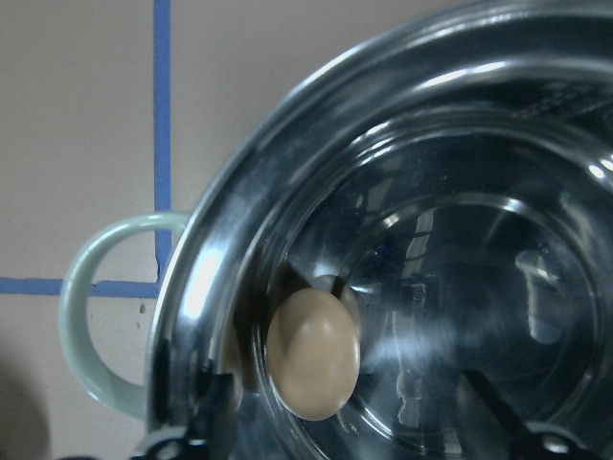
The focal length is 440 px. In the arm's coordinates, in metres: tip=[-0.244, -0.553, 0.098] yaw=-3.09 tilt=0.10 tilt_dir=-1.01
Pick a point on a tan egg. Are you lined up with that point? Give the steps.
Tan egg: pixel (311, 340)
Spot straight below the gripper: (342, 363)
Gap right in the image ≈ -0.012 m
Gap up in the image ≈ 0.011 m
Image right, in the arm's axes = (cos(yaw), sin(yaw)) = (cos(-3.09), sin(-3.09)) = (-0.999, -0.052)
Image up, in the arm's axes = (-sin(yaw), cos(yaw)) = (0.052, -0.999)
Move = gap right × image right + gap up × image up = -0.012 × (-0.999, -0.052) + 0.011 × (0.052, -0.999) = (0.013, -0.010) m
New position = tip + move = (-0.244, -0.553) + (0.013, -0.010) = (-0.231, -0.563) m
Length of the move = √(0.013² + (-0.010)²) = 0.016 m
Lined up (within 0.02 m)? 0.016 < 0.02, so yes
